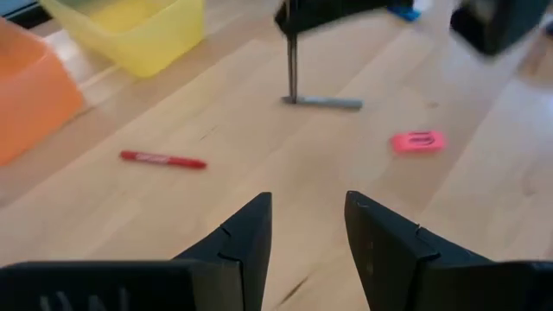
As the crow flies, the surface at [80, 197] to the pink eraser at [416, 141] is 33 centimetres.
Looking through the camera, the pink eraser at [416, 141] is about 29 centimetres away.
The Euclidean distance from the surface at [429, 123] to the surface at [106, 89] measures 37 centimetres.
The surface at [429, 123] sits 31 centimetres from the camera.
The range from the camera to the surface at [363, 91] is 33 centimetres.
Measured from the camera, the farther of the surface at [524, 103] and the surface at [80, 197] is the surface at [524, 103].
